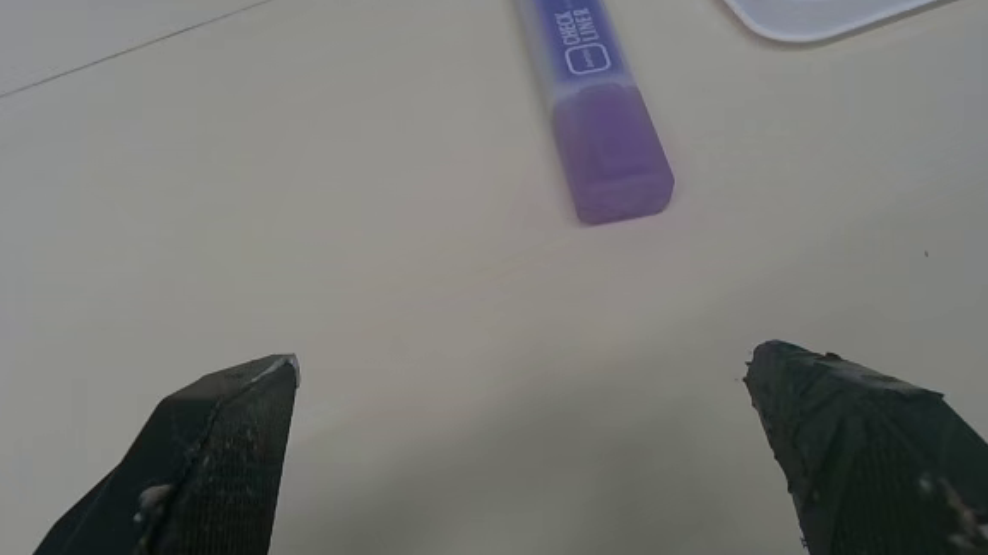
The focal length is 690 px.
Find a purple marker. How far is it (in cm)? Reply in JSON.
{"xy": [588, 81], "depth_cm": 18.9}
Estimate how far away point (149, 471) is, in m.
0.07
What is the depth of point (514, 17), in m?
0.23
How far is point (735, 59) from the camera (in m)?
0.21
